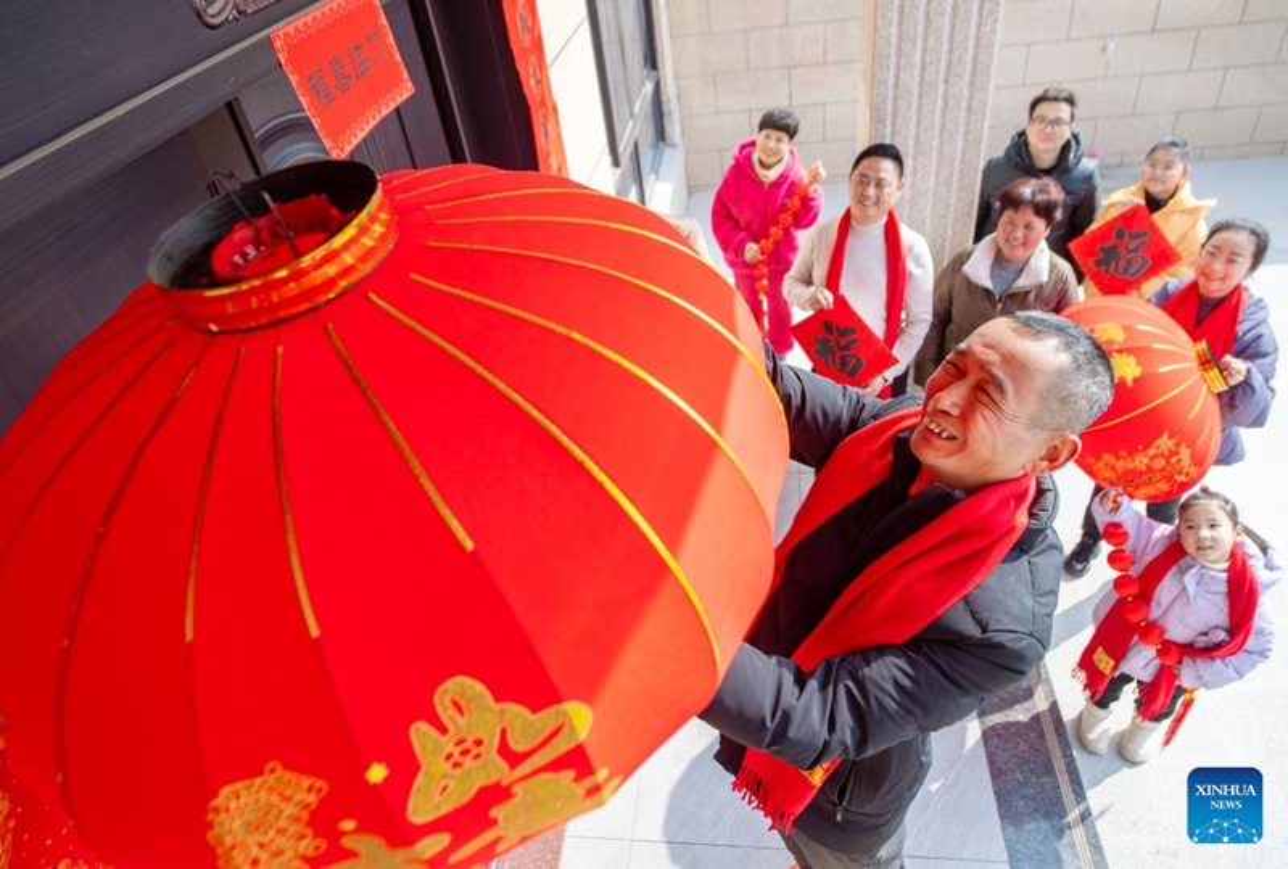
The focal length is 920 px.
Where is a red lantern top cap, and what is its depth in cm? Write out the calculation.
Position in the image: (284, 280)
Endpoints: (161, 287), (387, 206)
Apparent size = √((387 − 161)² + (287 − 206)²) = 240 px
True size ≈ 23.2 cm
Distance = focal length × true size / apparent size = 920 × 23.2 / 240 = 88.9 cm
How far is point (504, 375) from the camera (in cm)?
82.9
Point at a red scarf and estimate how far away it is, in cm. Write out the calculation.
Position in the image: (883, 584)
Endpoints: (757, 807), (918, 411)
Apparent size = √((918 − 757)² + (807 − 411)²) = 427 px
True size ≈ 68.8 cm
Distance = focal length × true size / apparent size = 920 × 68.8 / 427 = 148.2 cm
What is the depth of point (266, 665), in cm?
78.0
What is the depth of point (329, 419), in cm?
81.3
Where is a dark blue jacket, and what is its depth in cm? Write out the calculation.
Position in the image: (876, 678)
Endpoints: (838, 847), (920, 398)
Apparent size = √((920 − 838)² + (847 − 398)²) = 456 px
True size ≈ 71.6 cm
Distance = focal length × true size / apparent size = 920 × 71.6 / 456 = 144.5 cm
